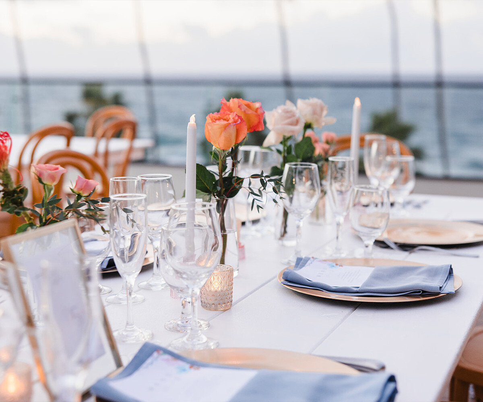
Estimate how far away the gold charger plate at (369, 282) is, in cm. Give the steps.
Opposite edges: (277, 278), (461, 283)
Real size ≈ 34.3 cm
Apparent size = √((461 − 277)² + (283 − 278)²) = 184 px
Focal length ≈ 550 px
Distance = focal length × real size / apparent size = 550 × 34.3 / 184 = 102.5 cm
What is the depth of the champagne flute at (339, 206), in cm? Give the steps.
Opposite edges: (340, 156), (340, 257)
Real size ≈ 25.5 cm
Apparent size = 257 − 156 = 101 px
Distance = focal length × real size / apparent size = 550 × 25.5 / 101 = 138.9 cm
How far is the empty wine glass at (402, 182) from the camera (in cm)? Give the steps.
Opposite edges: (408, 155), (396, 216)
Real size ≈ 20.6 cm
Apparent size = √((408 − 396)² + (216 − 155)²) = 62 px
Distance = focal length × real size / apparent size = 550 × 20.6 / 62 = 182.7 cm
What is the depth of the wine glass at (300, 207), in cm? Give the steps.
Opposite edges: (293, 162), (293, 264)
Real size ≈ 23.9 cm
Apparent size = 264 − 162 = 102 px
Distance = focal length × real size / apparent size = 550 × 23.9 / 102 = 128.9 cm
